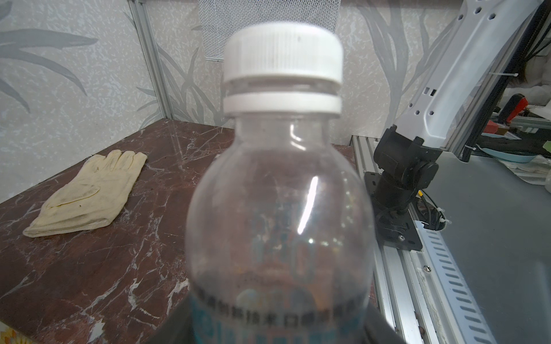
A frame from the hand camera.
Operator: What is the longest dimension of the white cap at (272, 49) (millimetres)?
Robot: ~34 mm
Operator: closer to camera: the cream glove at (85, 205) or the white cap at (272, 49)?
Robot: The white cap
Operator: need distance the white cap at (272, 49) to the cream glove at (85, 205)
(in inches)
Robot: ~19.9 in
